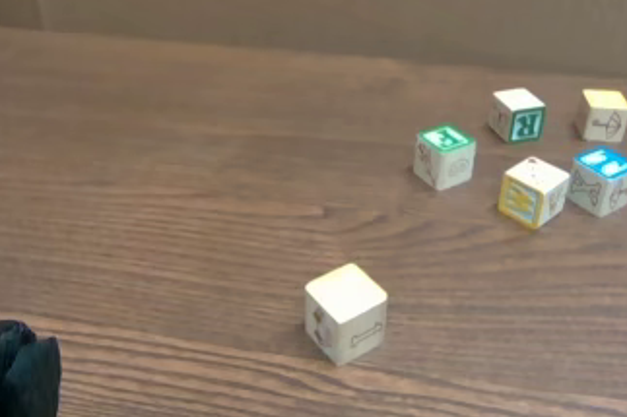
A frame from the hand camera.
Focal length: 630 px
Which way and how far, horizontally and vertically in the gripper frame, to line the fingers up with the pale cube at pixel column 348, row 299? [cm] 0.2 cm right; 12.7 cm down.
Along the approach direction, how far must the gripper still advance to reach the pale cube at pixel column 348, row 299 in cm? 16.1 cm.
